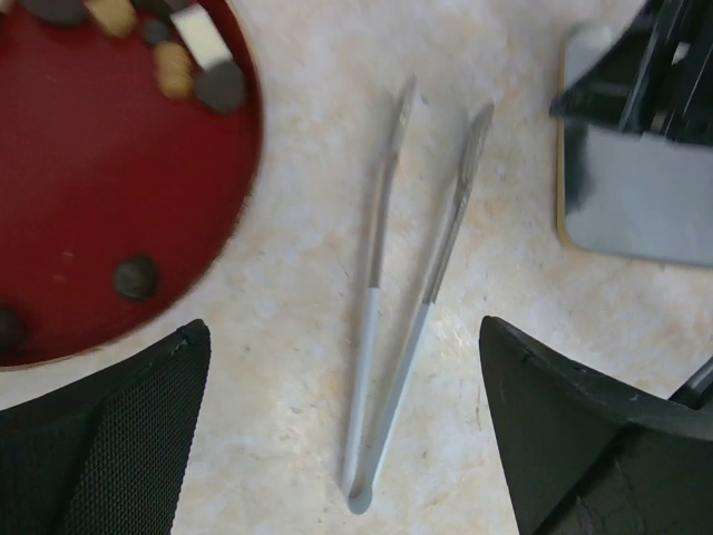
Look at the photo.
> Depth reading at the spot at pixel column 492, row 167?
14.5 inches
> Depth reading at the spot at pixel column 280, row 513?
12.4 inches
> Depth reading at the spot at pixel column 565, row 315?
14.7 inches
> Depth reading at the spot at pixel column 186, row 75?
12.1 inches
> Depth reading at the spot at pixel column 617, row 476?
3.0 inches
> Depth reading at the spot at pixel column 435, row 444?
13.5 inches
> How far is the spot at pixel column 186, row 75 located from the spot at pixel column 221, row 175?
2.6 inches
